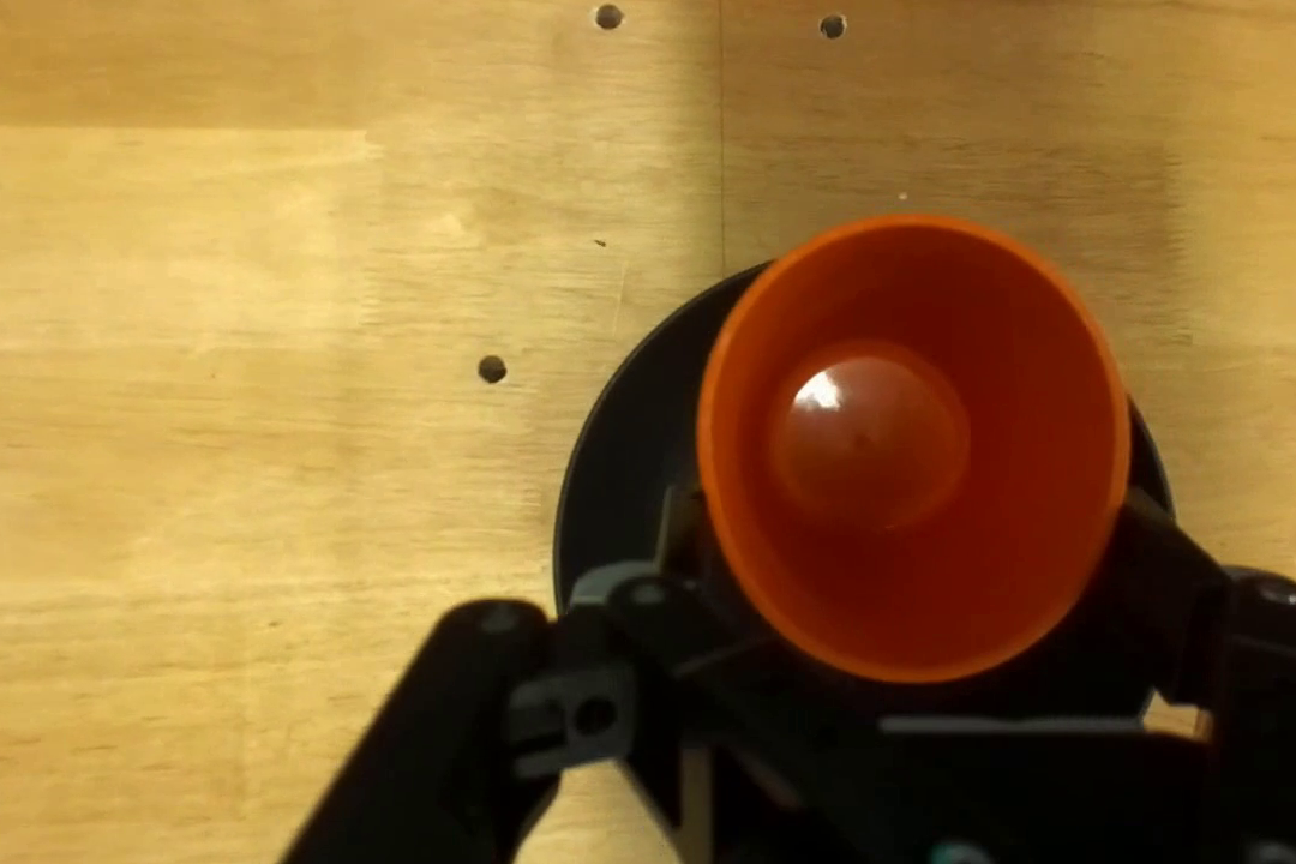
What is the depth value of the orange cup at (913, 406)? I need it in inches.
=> Estimated at 8.6 in.
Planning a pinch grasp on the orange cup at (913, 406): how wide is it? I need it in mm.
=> Around 76 mm across.
